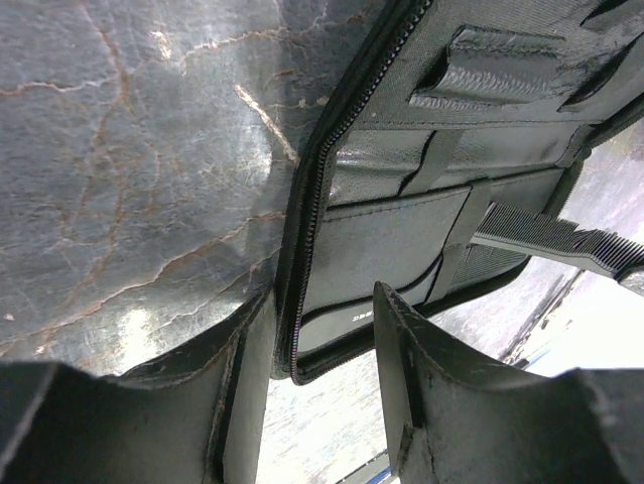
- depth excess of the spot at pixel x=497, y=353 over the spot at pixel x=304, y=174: 14 inches
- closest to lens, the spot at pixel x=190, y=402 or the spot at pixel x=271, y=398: the spot at pixel x=190, y=402
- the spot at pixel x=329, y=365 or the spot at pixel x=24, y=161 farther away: the spot at pixel x=329, y=365
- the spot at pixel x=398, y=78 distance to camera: 4 inches
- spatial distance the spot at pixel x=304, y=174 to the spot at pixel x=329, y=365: 4 inches
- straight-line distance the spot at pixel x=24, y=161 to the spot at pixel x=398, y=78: 3 inches
